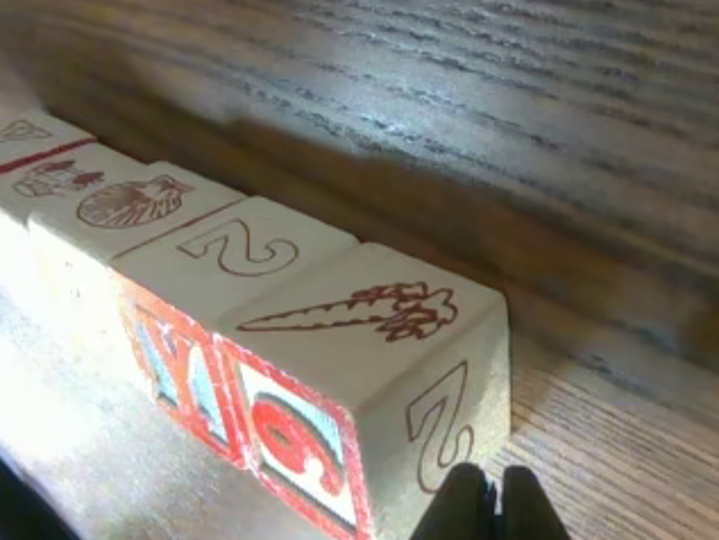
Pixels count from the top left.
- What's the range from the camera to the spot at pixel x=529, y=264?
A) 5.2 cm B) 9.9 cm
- B
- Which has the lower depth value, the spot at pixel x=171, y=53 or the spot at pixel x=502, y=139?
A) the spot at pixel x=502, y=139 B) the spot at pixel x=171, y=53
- A
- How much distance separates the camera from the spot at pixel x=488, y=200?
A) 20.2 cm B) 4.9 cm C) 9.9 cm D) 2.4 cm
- C
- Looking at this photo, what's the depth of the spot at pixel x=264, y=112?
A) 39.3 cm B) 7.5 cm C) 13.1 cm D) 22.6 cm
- C
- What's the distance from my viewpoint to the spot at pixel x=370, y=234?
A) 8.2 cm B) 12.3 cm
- B
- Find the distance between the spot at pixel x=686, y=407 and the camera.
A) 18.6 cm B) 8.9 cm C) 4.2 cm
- B
